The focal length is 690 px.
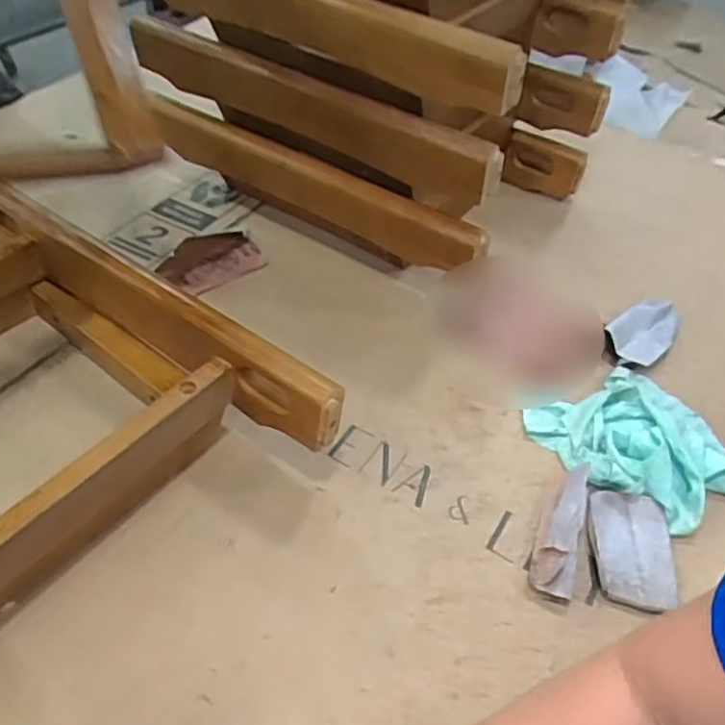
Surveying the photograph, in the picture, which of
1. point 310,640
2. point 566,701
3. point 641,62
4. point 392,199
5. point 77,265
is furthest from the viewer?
point 641,62

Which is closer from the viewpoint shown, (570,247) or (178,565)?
(178,565)

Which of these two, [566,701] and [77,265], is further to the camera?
[77,265]

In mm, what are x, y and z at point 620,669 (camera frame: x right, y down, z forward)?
(114, 135, 307)

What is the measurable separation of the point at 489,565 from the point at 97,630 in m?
0.315

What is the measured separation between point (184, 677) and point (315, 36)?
621mm

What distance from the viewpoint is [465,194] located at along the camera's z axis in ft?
2.380

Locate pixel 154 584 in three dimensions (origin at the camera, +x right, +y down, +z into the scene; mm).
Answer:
(-165, 175, 550)

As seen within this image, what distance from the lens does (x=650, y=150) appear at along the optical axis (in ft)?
3.323

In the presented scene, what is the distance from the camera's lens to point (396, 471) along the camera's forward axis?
0.643 meters

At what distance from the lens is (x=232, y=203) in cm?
93.9

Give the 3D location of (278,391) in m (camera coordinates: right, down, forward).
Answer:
(-0.071, 0.025, 0.589)

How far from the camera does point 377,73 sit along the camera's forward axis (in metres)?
0.710

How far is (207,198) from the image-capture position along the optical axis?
0.955 meters

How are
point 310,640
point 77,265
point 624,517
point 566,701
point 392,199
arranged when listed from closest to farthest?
point 566,701, point 310,640, point 624,517, point 77,265, point 392,199

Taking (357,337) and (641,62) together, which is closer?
(357,337)

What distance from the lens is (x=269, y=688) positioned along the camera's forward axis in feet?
1.647

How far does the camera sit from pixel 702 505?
24.03 inches

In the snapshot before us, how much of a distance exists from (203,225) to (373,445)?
417 millimetres

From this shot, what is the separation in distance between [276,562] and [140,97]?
1.450 feet

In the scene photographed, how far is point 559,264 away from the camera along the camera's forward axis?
891 millimetres

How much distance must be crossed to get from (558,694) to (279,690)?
0.836 feet

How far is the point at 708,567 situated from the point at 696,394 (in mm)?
203
